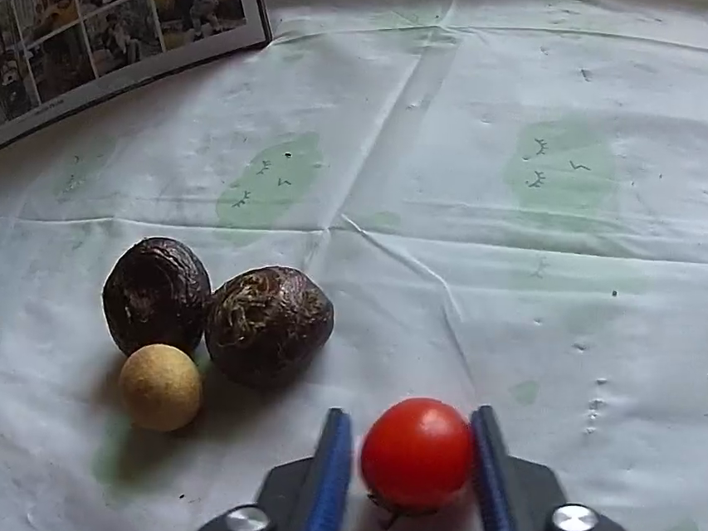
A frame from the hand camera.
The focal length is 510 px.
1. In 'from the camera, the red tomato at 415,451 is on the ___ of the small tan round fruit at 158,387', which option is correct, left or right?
right
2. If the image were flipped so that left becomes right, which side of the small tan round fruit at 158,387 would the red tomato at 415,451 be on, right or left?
left
